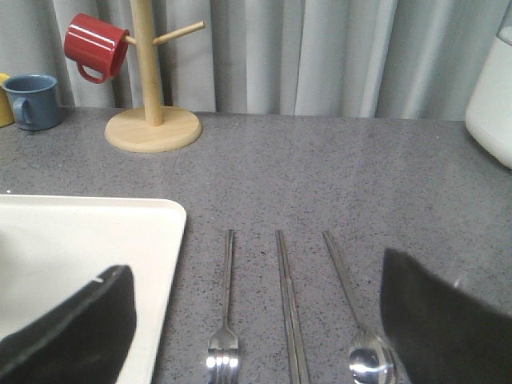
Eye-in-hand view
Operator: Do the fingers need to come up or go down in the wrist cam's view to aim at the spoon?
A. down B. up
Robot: A.
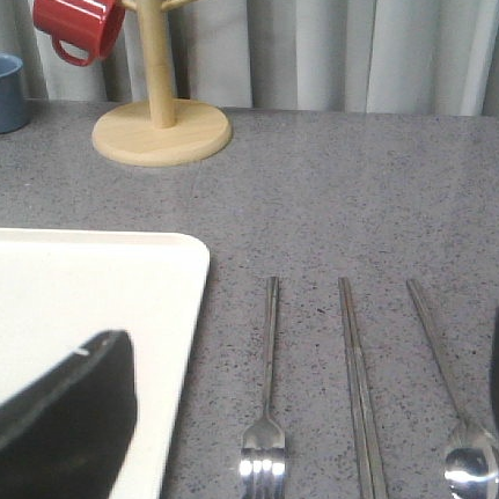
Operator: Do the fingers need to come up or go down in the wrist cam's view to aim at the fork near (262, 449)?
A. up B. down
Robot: B.
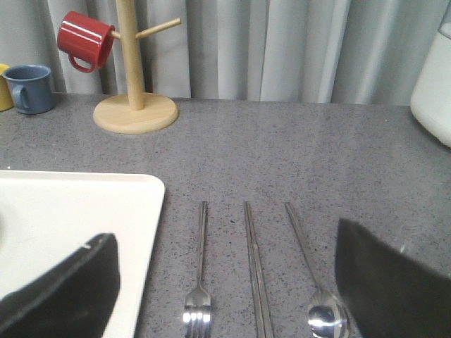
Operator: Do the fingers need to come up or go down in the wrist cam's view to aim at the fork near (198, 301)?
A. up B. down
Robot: B.
